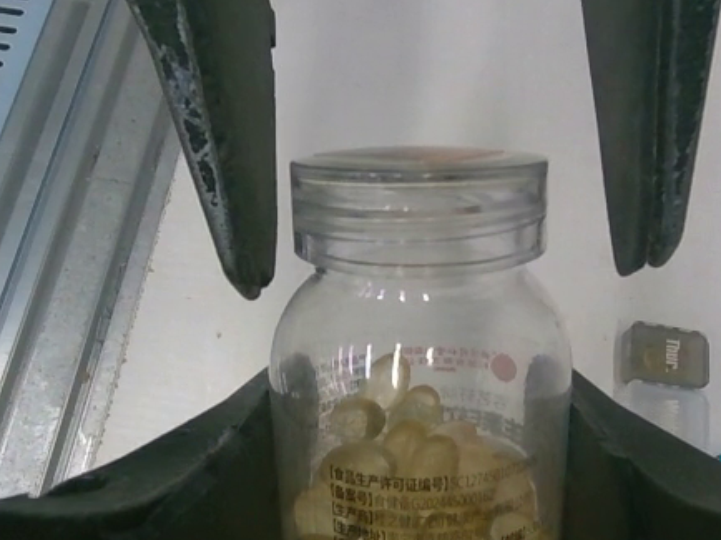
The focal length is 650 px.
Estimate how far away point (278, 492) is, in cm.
11.0
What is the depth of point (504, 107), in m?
0.36
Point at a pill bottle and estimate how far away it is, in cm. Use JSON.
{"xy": [421, 368], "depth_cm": 8.8}
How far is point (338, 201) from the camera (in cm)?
8.6
